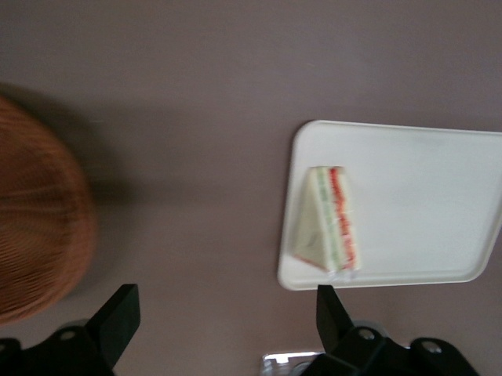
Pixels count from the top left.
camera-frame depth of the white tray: 47.9 centimetres
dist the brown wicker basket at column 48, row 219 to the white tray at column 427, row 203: 54.2 centimetres
